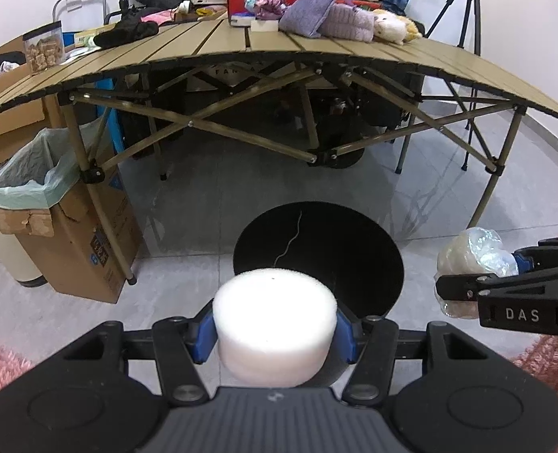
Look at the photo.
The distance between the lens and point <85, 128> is 19.7 in.
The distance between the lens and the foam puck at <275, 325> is 4.5 in.
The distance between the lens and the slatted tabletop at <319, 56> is 11.3 in.
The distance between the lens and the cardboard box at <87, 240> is 19.3 in.
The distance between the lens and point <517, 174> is 44.3 in.
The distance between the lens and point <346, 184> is 37.8 in.
